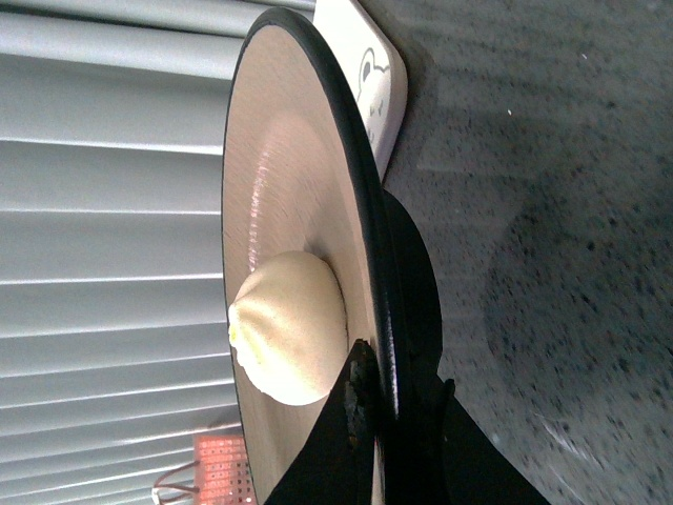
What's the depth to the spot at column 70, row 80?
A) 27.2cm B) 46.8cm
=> B
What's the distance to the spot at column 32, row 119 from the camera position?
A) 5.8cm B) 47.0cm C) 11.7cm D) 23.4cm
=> B
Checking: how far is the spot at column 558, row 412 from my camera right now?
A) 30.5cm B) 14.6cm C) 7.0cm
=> B
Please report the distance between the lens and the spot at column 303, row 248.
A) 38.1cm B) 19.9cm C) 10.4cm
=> B
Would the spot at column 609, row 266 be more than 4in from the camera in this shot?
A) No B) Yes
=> B
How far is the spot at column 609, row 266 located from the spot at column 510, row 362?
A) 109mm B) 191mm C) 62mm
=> C
